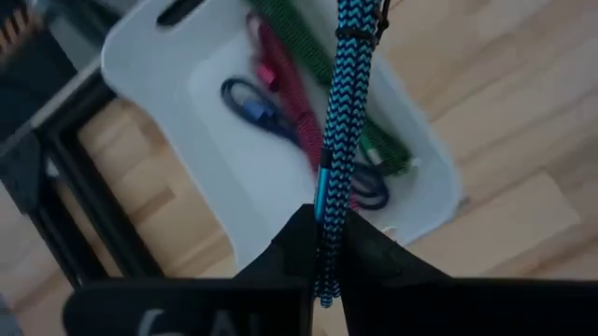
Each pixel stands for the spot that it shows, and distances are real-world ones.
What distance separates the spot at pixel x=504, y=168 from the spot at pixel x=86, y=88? 0.341 meters
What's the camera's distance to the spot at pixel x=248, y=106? 0.237 meters
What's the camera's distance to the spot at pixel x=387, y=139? 0.214 meters
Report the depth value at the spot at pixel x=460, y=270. 0.224 meters
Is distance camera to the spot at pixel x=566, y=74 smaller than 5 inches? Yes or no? No
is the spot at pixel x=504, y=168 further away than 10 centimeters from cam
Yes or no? Yes
